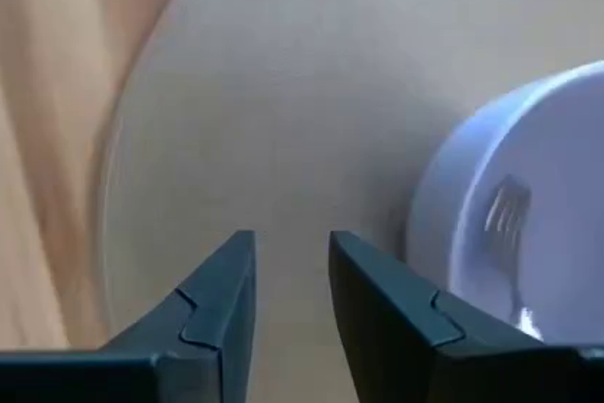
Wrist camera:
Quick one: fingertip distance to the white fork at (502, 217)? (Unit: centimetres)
approx 18.5cm
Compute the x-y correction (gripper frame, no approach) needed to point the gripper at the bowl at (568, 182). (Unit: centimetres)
right: 15.0cm, then down: 3.4cm
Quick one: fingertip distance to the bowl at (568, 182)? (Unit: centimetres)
approx 19.7cm
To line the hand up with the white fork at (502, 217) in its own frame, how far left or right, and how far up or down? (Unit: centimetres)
right: 12.2cm, then down: 5.5cm
